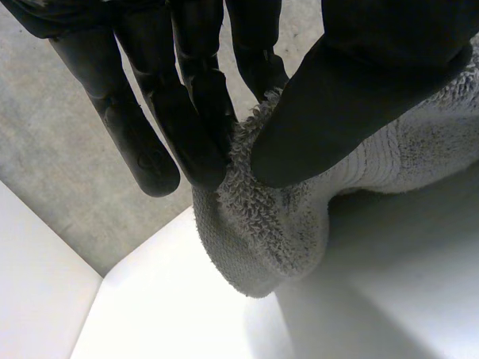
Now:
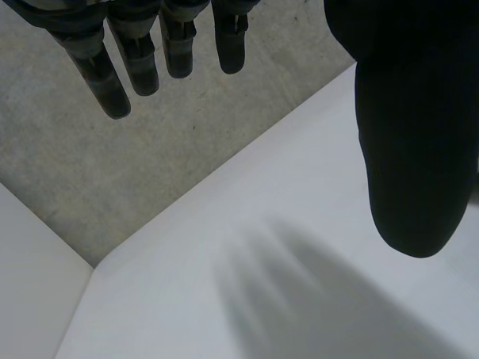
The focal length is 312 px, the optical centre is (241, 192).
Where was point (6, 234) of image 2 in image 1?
[27, 247]
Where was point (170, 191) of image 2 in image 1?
[172, 206]
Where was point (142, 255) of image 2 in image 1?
[147, 265]
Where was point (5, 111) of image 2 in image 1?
[27, 136]
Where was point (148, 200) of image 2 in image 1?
[153, 215]
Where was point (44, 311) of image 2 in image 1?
[60, 316]
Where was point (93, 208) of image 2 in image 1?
[102, 222]
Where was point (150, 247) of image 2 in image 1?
[154, 258]
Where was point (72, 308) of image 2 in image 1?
[84, 314]
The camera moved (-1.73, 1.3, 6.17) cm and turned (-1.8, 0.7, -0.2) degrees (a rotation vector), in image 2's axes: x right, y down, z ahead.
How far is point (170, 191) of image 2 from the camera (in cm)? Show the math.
Same point in image 1: (172, 206)
Lens distortion: small
Corrected for the turn = (172, 206) rotated by (1.8, -0.7, 0.2) degrees = (168, 196)
Shift in y = 196 - 191 = 5 px, too small to triangulate
Depth ≈ 67.8 cm
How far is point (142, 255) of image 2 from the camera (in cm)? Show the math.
Same point in image 1: (147, 265)
Lens distortion: small
Corrected for the turn = (147, 265) rotated by (1.8, -0.7, 0.2) degrees = (143, 255)
Shift in x = 143 - 142 = 1 px, too small to triangulate
Depth ≈ 55.4 cm
